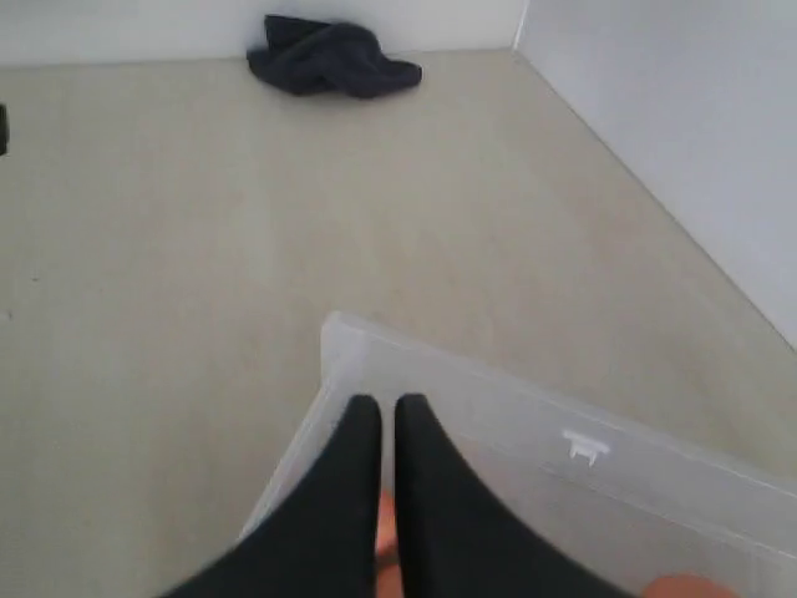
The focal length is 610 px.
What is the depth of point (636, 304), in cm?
54.3
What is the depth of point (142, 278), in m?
0.496
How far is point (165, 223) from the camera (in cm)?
54.8
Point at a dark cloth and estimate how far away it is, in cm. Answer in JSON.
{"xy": [330, 56], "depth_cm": 75.0}
